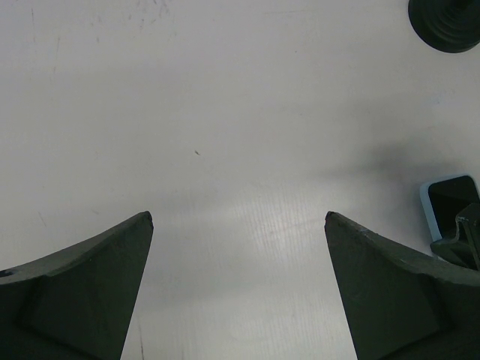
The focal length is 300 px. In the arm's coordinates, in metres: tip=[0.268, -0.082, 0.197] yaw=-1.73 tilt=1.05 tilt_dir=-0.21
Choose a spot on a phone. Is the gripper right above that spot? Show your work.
Phone: at (445, 196)
Where the gripper would land: (226, 227)
Error right in the picture ≈ 0.261 m
Error up in the picture ≈ 0.036 m
Picture right, in the arm's axes = (cos(yaw), sin(yaw)) = (cos(-1.73), sin(-1.73)) = (-0.159, -0.987)
Picture up, in the arm's axes = (-sin(yaw), cos(yaw)) = (0.987, -0.159)
Move = error right × picture right + error up × picture up = 0.261 × (-0.159, -0.987) + 0.036 × (0.987, -0.159) = (-0.006, -0.263) m
Target = tip + move = (0.268, -0.082) + (-0.006, -0.263) = (0.262, -0.345) m
Distance to move = √((-0.006)² + (-0.263)²) = 0.263 m
Lined up (within 0.02 m)? 0.263 ≥ 0.02, so no
